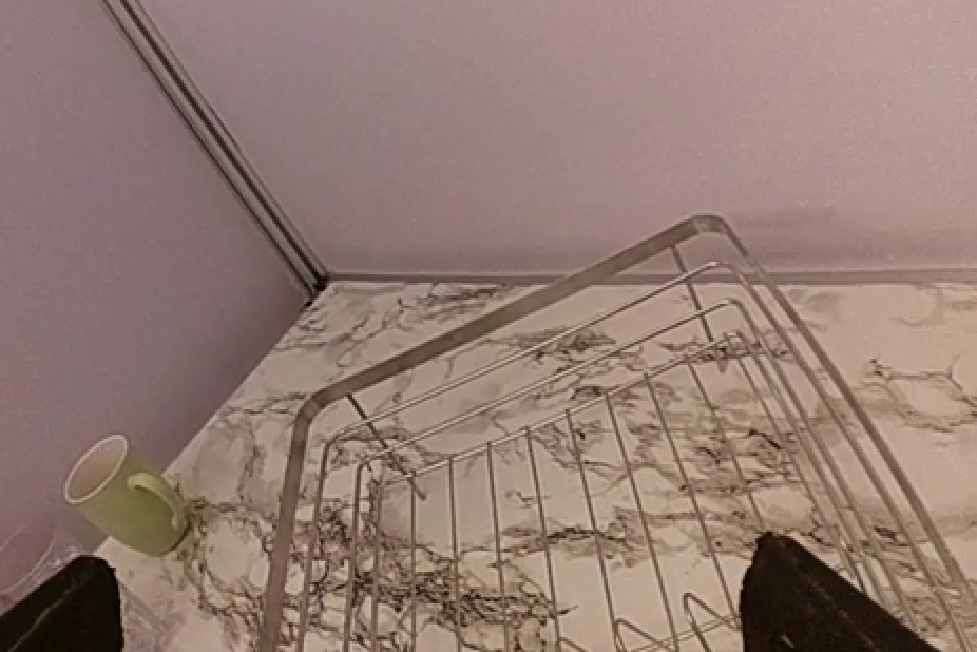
The dish rack near (528, 503) closer than 53 cm to the fingertips? (Y/N)
Y
